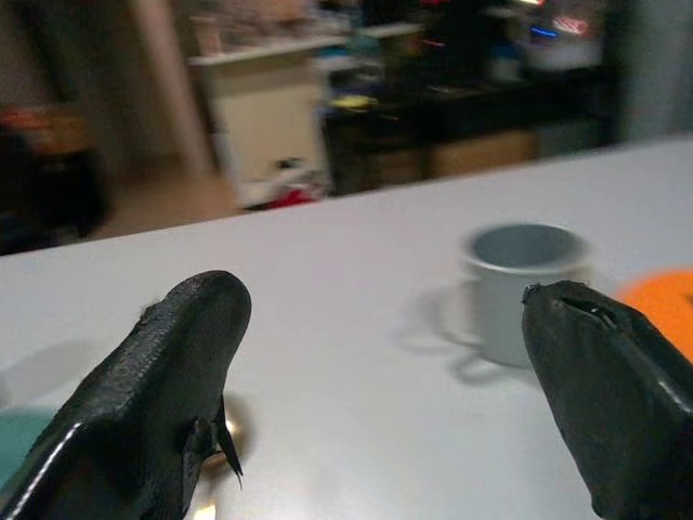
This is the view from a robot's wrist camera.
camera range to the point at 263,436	0.315 metres.
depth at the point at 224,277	0.089 metres.
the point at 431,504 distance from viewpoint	0.253 metres.
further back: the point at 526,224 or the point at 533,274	The point at 526,224.
